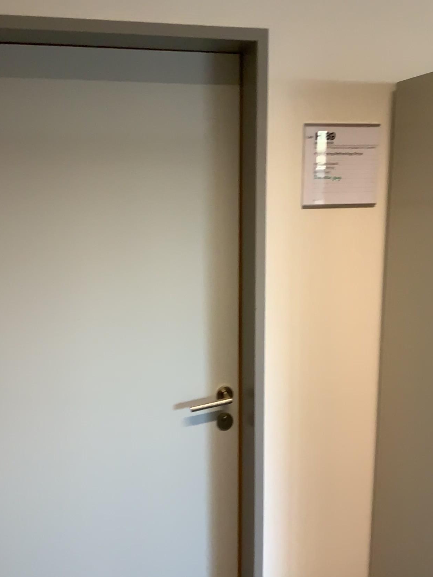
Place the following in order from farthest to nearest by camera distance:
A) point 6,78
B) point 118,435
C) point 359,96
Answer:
point 118,435
point 359,96
point 6,78

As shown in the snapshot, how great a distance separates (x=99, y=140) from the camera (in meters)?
1.46

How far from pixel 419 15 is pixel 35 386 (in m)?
1.44

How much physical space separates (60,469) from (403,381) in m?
0.99

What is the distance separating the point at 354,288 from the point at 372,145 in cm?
39

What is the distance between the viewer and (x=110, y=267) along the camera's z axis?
153 centimetres

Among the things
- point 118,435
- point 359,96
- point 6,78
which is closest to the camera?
point 6,78

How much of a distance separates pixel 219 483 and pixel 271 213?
0.85 meters

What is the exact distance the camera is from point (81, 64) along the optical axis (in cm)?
141

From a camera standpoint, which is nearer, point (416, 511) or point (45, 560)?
point (416, 511)

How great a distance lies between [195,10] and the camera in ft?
4.37

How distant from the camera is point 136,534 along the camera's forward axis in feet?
5.59

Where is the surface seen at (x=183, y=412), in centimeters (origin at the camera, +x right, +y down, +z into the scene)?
(-10, 37, 167)

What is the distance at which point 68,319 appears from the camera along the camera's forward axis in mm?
1528

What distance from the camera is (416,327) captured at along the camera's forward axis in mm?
1425

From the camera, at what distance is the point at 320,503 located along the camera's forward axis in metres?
1.68

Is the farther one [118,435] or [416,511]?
[118,435]

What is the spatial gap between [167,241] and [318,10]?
72cm

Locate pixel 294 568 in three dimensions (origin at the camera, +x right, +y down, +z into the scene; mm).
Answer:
(237, 847, 1704)

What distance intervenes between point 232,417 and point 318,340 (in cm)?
36

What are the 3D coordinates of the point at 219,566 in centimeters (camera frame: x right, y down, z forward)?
(1, 88, 178)

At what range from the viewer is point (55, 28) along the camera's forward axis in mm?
1277
